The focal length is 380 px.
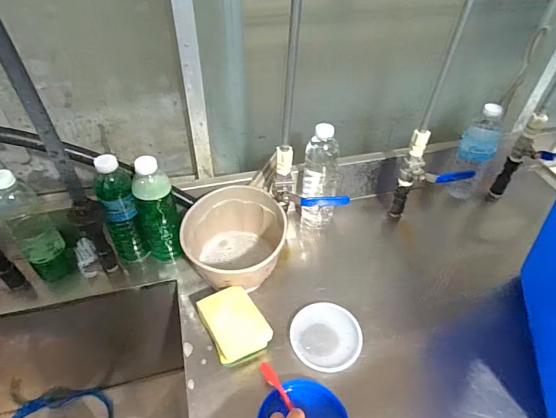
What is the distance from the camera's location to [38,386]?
3.211ft

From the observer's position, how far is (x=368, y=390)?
1.822 ft

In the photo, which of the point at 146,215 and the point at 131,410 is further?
the point at 131,410

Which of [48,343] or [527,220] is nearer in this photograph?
[527,220]

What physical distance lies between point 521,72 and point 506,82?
0.03 metres

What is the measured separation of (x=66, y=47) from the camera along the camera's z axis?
0.60m

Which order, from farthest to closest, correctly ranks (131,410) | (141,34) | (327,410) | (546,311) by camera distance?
(131,410) → (141,34) → (546,311) → (327,410)

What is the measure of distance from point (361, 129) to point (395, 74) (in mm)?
133

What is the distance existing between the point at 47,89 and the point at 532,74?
0.94 meters

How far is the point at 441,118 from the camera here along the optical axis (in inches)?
33.93

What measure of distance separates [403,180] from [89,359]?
941mm

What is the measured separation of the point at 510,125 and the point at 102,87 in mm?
872

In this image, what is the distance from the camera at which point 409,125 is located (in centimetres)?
82.9

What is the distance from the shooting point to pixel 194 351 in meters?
0.58

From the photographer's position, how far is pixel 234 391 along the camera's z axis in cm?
54.1

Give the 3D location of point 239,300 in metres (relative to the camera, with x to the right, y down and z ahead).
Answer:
(-0.059, 0.138, 0.567)

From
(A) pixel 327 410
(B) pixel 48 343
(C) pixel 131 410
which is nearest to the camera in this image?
(A) pixel 327 410

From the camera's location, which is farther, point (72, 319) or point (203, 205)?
point (72, 319)

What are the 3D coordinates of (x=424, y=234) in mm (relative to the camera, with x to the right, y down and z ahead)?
(388, 67, 994)

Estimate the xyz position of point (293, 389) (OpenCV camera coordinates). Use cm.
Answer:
(2.2, 24.8, 51.9)

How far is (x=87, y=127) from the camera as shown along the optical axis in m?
0.71

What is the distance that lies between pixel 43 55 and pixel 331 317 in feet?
2.03

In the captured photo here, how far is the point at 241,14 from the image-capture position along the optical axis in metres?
0.63
